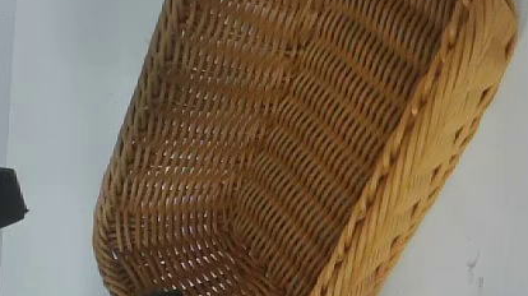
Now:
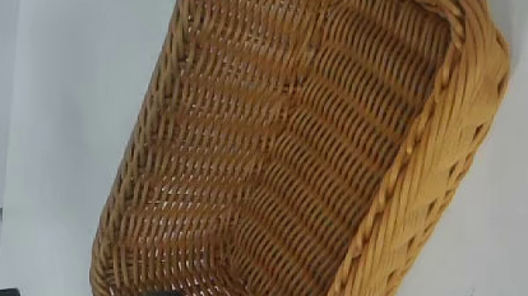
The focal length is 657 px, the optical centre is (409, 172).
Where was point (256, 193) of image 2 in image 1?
[259, 158]
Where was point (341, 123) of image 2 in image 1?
[344, 87]
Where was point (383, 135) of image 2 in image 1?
[387, 99]
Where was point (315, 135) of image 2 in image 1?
[318, 100]
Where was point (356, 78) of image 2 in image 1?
[360, 41]
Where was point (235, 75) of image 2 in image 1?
[236, 38]
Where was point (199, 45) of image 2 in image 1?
[200, 6]
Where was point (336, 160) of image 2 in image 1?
[339, 124]
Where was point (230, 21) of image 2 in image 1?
out of view
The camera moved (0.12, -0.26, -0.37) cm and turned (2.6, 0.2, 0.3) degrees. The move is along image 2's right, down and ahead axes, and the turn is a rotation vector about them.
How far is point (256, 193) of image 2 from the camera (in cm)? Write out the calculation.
In image 1: (259, 158)
Lens distortion: small
Without the rotation = (259, 158) rotated by (-2.6, -0.2, -0.3) degrees = (257, 189)
Parallax in y = 189 - 193 = -4 px, too small to triangulate
Estimated depth ≈ 41.5 cm
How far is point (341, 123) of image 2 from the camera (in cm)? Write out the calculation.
In image 1: (344, 87)
Lens distortion: small
Without the rotation = (344, 87) rotated by (-2.6, -0.2, -0.3) degrees = (342, 117)
Parallax in y = 117 - 123 = -6 px, too small to triangulate
Estimated depth ≈ 36.9 cm
